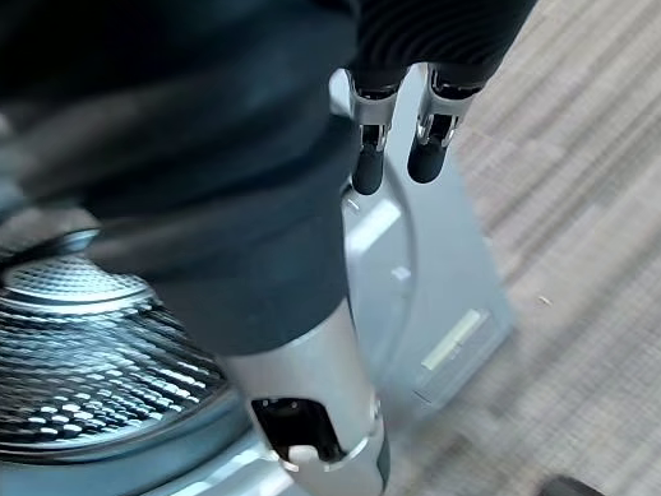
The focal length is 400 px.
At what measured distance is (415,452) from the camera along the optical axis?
1.754 feet

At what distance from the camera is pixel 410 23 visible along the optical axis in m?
0.080

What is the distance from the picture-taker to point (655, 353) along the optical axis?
1.578 feet

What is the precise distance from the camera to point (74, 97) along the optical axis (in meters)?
0.069

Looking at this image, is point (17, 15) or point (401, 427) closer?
point (17, 15)

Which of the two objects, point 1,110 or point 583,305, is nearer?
point 1,110

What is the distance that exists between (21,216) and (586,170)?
2.328 ft

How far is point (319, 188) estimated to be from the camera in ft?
0.218

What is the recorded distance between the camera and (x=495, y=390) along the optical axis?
0.532m

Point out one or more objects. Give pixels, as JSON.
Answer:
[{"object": "drum", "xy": [58, 347]}]

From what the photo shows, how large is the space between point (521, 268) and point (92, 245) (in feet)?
2.049

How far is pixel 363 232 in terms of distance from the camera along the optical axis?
0.312m

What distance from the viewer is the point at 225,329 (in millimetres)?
88

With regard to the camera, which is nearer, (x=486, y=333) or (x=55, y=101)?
(x=55, y=101)

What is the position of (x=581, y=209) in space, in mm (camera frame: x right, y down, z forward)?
(374, -56, 611)

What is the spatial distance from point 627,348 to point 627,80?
0.461 m

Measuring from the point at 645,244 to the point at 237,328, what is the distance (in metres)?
0.642

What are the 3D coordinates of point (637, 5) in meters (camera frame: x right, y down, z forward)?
(0.556, -0.438, 0.761)
